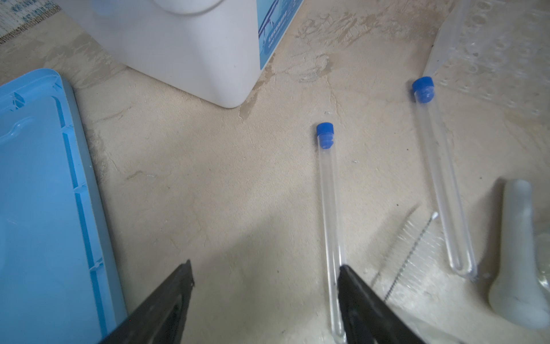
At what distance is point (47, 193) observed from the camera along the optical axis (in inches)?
7.57

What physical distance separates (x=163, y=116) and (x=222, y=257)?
15.5 cm

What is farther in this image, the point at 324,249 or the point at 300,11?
the point at 300,11

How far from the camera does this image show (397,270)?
5.83 inches

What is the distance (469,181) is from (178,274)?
9.03 inches

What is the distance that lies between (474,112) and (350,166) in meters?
0.129

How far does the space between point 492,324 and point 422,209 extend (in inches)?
3.07

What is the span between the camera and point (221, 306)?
0.500 feet

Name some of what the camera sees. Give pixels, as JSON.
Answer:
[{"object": "thin wire brush", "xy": [412, 247]}]

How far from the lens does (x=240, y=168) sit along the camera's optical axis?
18.7 cm

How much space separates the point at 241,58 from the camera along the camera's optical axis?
15.7 cm

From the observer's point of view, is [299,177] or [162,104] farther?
[162,104]

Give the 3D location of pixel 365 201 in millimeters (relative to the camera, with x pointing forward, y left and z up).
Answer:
(166, -88, -29)

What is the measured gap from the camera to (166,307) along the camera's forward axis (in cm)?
7.2

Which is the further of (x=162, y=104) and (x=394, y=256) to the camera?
(x=162, y=104)

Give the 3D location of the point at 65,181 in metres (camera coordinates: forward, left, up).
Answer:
(0.195, 0.201, -0.015)

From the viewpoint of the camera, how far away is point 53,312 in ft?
0.516

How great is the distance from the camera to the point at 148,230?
0.581ft
